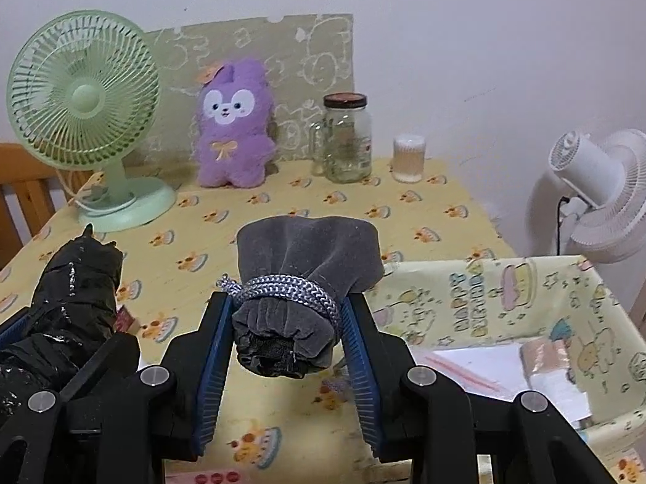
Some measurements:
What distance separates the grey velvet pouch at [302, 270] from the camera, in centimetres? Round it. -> roughly 12 cm
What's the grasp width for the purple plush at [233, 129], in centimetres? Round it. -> roughly 12 cm
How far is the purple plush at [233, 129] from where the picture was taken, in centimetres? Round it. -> roughly 61 cm
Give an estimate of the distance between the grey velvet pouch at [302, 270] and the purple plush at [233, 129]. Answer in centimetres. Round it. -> roughly 52 cm
